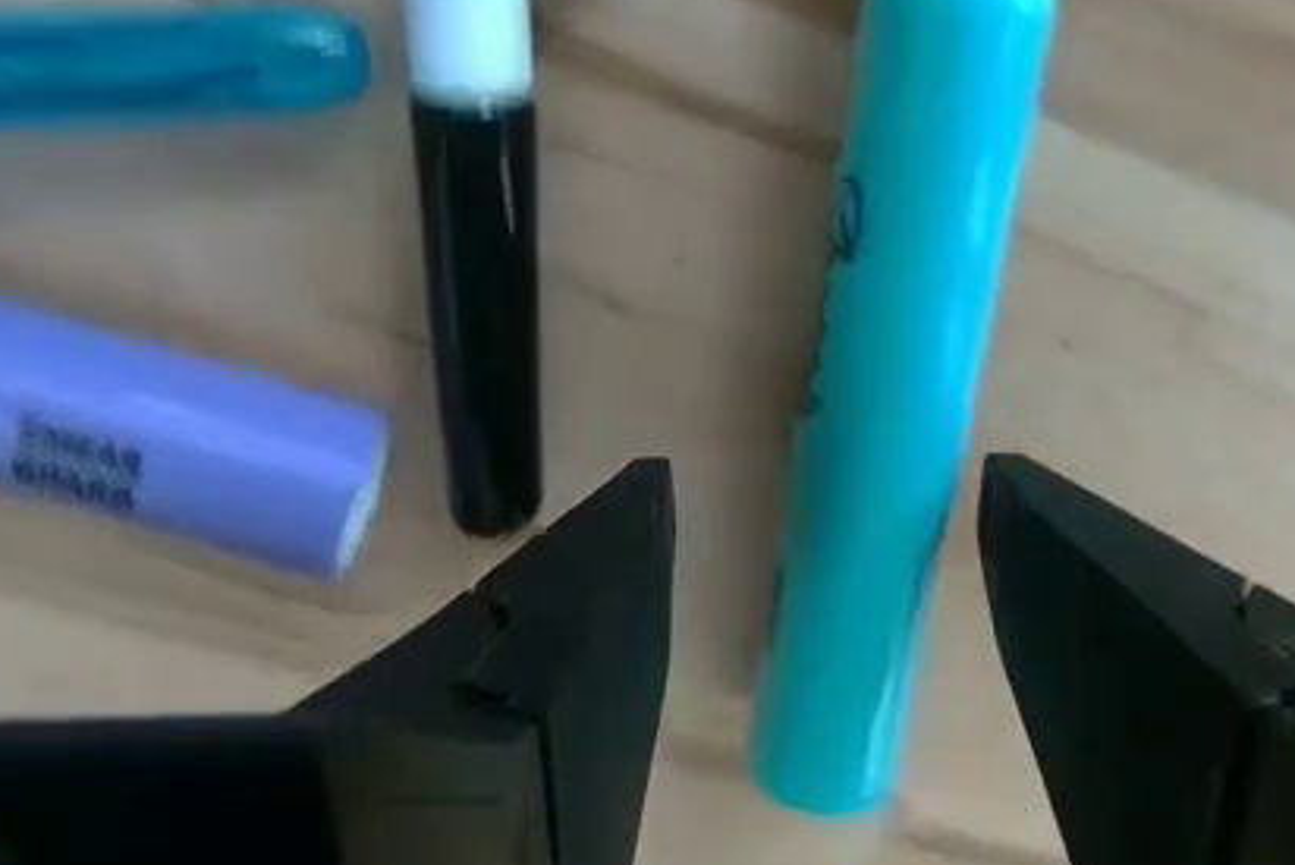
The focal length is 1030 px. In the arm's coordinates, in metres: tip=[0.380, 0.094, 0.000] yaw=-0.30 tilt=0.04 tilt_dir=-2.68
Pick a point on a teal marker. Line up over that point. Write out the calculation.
Teal marker: pixel (897, 290)
Where the gripper would land: (839, 500)
Offset right in the image ~ 0.004 m
Offset up in the image ~ 0.025 m
Image right, in the arm's axes = (cos(yaw), sin(yaw)) = (cos(-0.30), sin(-0.30)) = (0.955, -0.296)
Image up, in the arm's axes = (-sin(yaw), cos(yaw)) = (0.296, 0.955)
Move = offset right * image right + offset up * image up = 0.004 * (0.955, -0.296) + 0.025 * (0.296, 0.955) = (0.011, 0.023) m
Target = tip + move = (0.380, 0.094) + (0.011, 0.023) = (0.391, 0.117) m
Length of the move = sqrt(0.011**2 + 0.023**2) = 0.025 m
Lined up before moving (within 0.02 m)? 0.025 >= 0.02, so no
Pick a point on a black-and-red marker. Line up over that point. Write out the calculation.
Black-and-red marker: pixel (482, 228)
Where the gripper would land: (839, 500)
Offset right in the image ~ -0.036 m
Offset up in the image ~ 0.030 m
Image right, in the arm's axes = (cos(yaw), sin(yaw)) = (cos(-0.30), sin(-0.30)) = (0.955, -0.296)
Image up, in the arm's axes = (-sin(yaw), cos(yaw)) = (0.296, 0.955)
Move = offset right * image right + offset up * image up = -0.036 * (0.955, -0.296) + 0.030 * (0.296, 0.955) = (-0.025, 0.039) m
Target = tip + move = (0.380, 0.094) + (-0.025, 0.039) = (0.355, 0.133) m
Length of the move = sqrt((-0.025)**2 + 0.039**2) = 0.046 m
Lined up before moving (within 0.02 m)? 0.046 >= 0.02, so no
